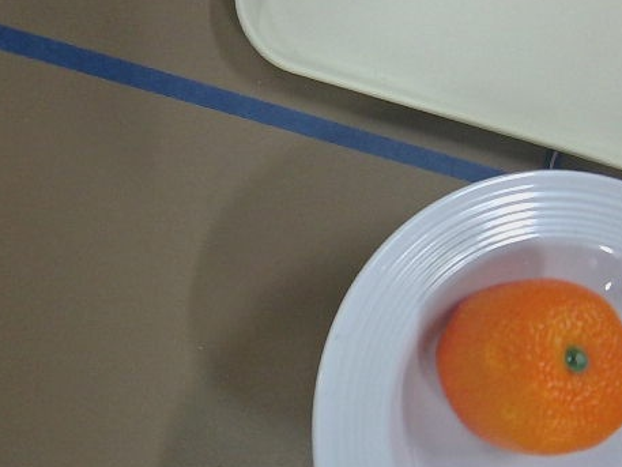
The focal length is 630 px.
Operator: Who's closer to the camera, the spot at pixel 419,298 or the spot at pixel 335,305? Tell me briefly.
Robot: The spot at pixel 419,298, it seems.
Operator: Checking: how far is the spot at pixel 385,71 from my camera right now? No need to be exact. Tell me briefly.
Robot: Approximately 31 centimetres.
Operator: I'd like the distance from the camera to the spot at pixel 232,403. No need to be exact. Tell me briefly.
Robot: It's about 30 centimetres away.
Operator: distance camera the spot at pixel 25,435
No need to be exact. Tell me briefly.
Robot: Somewhere near 28 centimetres.
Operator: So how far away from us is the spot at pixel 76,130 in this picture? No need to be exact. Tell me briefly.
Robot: Looks like 27 centimetres.
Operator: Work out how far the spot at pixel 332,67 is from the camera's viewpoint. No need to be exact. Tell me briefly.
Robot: 30 centimetres, roughly.
